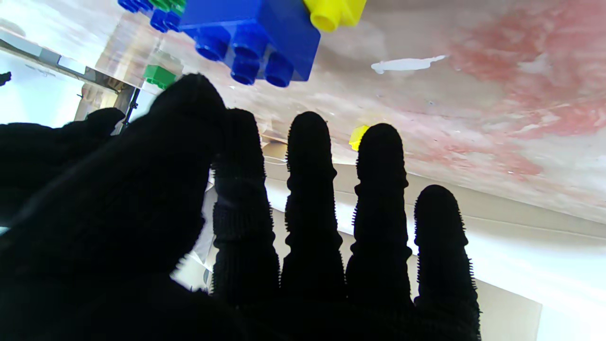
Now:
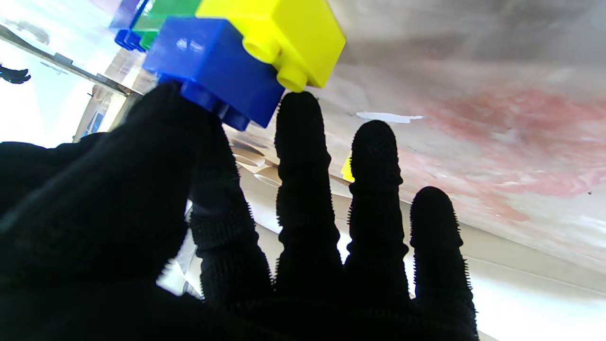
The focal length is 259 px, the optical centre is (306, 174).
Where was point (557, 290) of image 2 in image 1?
[568, 244]
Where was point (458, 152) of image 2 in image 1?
[478, 97]
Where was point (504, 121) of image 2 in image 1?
[535, 45]
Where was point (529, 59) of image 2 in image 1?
out of view
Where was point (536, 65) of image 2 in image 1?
out of view
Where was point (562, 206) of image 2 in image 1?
[582, 147]
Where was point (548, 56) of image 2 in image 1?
out of view
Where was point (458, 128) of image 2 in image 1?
[482, 64]
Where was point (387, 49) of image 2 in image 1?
out of view
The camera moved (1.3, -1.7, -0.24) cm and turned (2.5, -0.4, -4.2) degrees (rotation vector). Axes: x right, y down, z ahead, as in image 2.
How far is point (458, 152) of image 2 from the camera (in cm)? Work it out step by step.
In image 1: (478, 97)
Lens distortion: small
Without the rotation = (478, 97) rotated by (-2.5, 0.4, 4.2) degrees = (483, 122)
Disparity in y = 122 - 152 = -30 px
Pixels from centre = 122 - 174 = -52 px
Depth = (focal length · move down - pixels from centre · move ahead) / disparity = (259 · (-1.7) - (-52) · (-0.24)) / (-30) = (-440.3 - 12.48) / (-30) = -452.78 / (-30) = 15.1 cm
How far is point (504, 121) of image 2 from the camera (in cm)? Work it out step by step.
In image 1: (535, 45)
Lens distortion: small
Without the rotation = (535, 45) rotated by (-2.5, 0.4, 4.2) degrees = (542, 75)
Disparity in y = 75 - 121 = -46 px
Pixels from centre = 75 - 174 = -99 px
Depth = (focal length · move down - pixels from centre · move ahead) / disparity = (259 · (-1.7) - (-99) · (-0.24)) / (-46) = (-440.3 - 23.76) / (-46) = -464.06 / (-46) = 10.1 cm
